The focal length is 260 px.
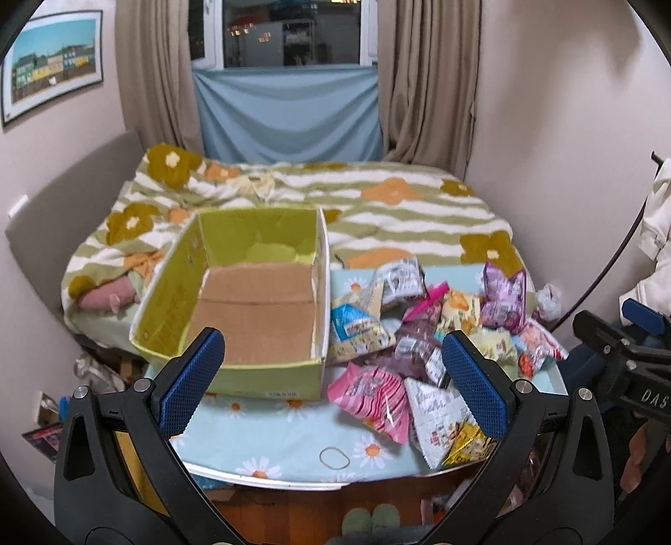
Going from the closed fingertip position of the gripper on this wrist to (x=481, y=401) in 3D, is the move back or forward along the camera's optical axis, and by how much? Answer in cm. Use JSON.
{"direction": "back", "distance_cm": 6.1}

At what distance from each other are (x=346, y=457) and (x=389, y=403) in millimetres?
103

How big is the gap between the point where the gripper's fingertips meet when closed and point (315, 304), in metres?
0.327

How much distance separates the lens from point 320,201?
42.50 inches

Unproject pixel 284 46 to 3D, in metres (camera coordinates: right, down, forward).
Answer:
(-0.301, -1.273, 1.156)

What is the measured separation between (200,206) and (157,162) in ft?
1.113

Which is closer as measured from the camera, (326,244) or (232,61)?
(326,244)

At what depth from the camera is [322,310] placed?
1.099 feet

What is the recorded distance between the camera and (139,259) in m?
0.709

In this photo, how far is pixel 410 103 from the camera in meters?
1.152

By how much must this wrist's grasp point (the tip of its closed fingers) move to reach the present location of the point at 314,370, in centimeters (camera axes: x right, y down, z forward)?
(-2.0, 8.6, 12.4)

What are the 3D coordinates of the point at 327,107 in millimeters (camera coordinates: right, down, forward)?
(-41, -927, 1411)

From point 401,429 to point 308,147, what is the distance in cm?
164.4

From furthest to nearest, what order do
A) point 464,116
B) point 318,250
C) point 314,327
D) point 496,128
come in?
point 464,116
point 496,128
point 318,250
point 314,327

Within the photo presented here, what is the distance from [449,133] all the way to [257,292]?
1489 millimetres

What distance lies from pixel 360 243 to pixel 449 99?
1111 millimetres

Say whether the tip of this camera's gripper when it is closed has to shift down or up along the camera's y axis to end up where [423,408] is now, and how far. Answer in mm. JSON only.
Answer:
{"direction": "down", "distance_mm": 141}

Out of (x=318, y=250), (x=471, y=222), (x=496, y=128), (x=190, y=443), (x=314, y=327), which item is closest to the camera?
(x=190, y=443)

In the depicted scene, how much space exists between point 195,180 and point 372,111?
1.120 metres

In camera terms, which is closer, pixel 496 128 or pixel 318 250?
pixel 318 250

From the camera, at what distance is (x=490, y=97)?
1040 mm

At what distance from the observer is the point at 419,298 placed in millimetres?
371

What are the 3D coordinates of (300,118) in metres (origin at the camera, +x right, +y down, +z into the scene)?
(-0.209, -0.869, 1.445)

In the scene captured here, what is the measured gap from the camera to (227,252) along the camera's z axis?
0.496m

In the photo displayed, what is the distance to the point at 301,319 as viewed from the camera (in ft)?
1.401

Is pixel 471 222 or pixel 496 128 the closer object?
pixel 471 222

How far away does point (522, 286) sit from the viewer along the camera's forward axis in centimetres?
37.8
